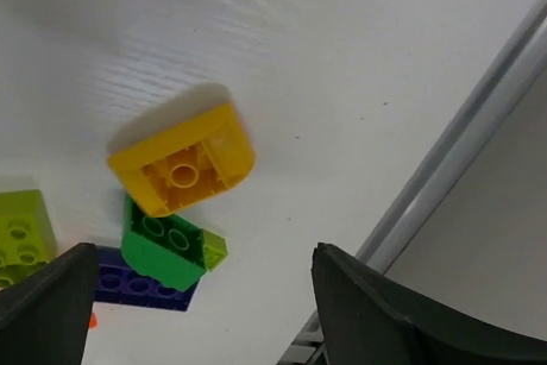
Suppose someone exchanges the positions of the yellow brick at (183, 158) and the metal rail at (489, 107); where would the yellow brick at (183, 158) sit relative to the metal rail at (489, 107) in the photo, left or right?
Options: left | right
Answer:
right
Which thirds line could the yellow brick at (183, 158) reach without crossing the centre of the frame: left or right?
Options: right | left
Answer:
left
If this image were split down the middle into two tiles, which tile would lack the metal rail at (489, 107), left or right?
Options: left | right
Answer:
left
